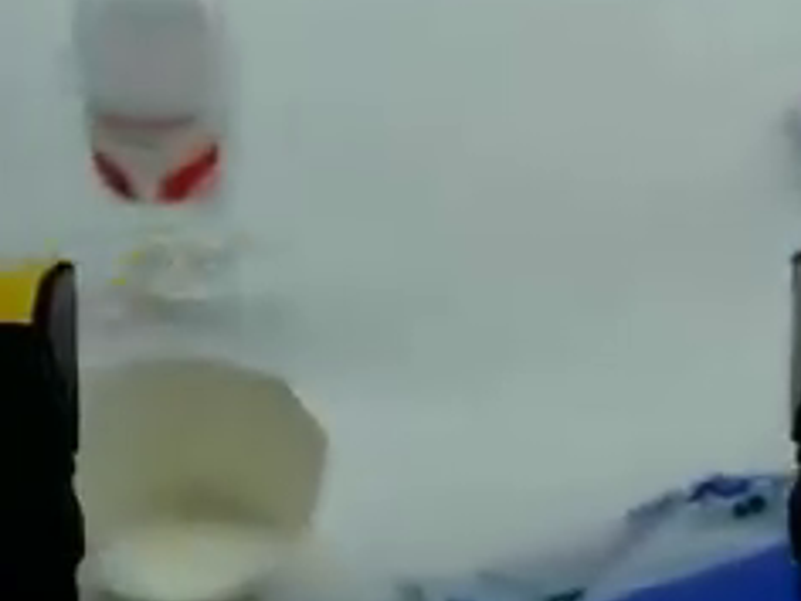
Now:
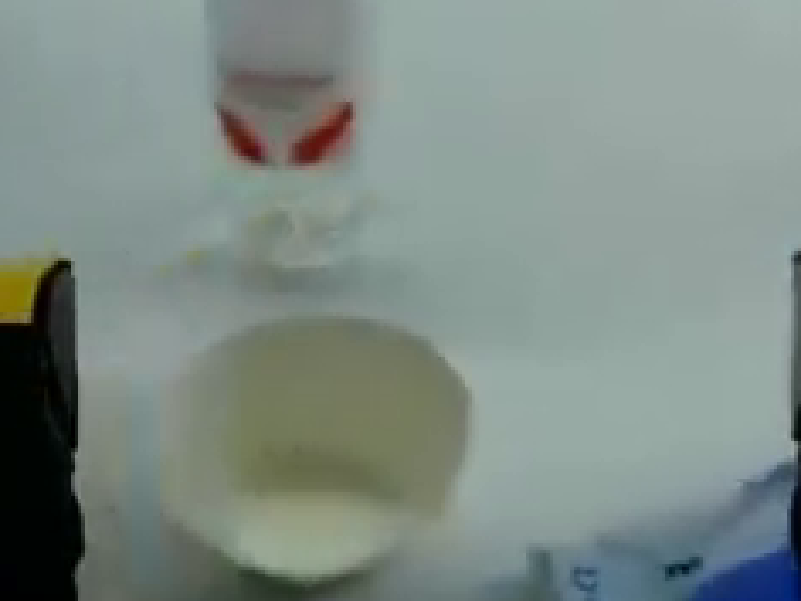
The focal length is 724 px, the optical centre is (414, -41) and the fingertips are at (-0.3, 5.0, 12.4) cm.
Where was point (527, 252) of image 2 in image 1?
[402, 287]
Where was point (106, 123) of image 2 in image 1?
out of view
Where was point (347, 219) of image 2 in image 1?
[222, 254]
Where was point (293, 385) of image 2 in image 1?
[156, 423]
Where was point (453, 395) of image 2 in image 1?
[309, 437]
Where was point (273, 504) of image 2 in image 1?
[152, 536]
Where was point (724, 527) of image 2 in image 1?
[613, 557]
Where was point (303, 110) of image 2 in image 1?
[166, 150]
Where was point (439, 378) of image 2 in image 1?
[295, 420]
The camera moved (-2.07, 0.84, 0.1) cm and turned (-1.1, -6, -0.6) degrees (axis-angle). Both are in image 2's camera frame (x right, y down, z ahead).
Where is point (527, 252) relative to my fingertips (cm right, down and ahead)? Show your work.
Match in image 1: (402, 287)
Lens distortion: too large to triangulate
Depth ≈ 28.0 cm
Right of the camera ≈ 4.7 cm
Down from the camera ≈ 12.1 cm
From the fingertips = (right, down, depth) - fingertips = (4.7, 12.1, 28.0) - (-0.3, 5.0, 12.4) = (5.0, 7.1, 15.6) cm
Between the fingers? no
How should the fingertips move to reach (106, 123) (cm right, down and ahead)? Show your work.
Match in image 1: out of view, so can't triangulate
Depth ≈ 31.7 cm
Right of the camera ≈ -14.7 cm
Down from the camera ≈ 7.8 cm
From the fingertips = (right, down, depth) - fingertips = (-14.7, 7.8, 31.7) - (-0.3, 5.0, 12.4) = (-14.4, 2.8, 19.3) cm
Between the fingers? no
